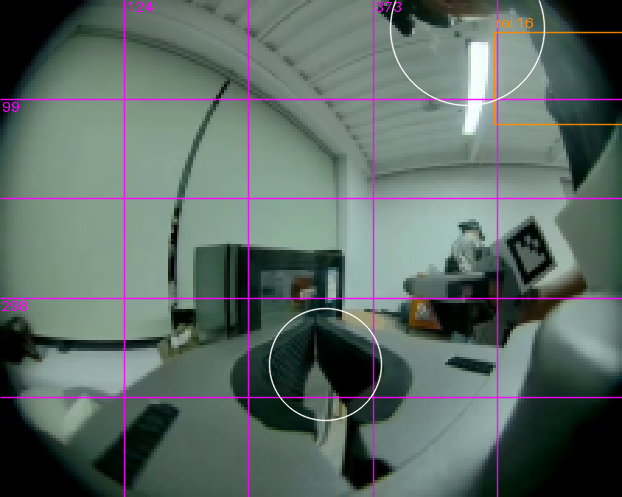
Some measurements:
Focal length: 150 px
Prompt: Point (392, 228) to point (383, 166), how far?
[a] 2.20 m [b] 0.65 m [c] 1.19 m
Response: c

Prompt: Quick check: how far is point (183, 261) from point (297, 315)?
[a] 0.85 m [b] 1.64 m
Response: a

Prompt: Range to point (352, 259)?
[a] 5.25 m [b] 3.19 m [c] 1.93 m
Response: c

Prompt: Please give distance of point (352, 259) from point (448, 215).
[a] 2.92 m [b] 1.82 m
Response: b

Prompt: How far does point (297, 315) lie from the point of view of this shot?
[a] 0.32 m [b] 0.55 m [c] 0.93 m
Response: a

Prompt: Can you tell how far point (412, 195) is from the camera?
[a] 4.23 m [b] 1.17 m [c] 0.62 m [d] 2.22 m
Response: d

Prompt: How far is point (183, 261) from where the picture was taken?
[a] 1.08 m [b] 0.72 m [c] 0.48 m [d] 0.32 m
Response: b

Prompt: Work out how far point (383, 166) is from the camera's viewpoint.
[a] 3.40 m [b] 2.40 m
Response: b

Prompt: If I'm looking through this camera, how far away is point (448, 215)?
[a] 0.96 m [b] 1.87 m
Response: b

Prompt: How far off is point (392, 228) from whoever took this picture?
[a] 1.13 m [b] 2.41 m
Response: b

